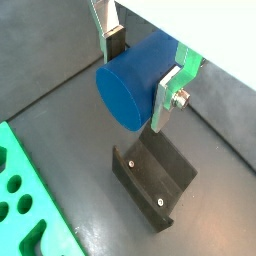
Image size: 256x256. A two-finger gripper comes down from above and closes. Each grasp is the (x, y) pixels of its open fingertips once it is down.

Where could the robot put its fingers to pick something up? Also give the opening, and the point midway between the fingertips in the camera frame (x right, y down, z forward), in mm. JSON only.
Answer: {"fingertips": [[130, 201], [142, 185]], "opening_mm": 30, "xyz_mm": [20, 83, 270]}

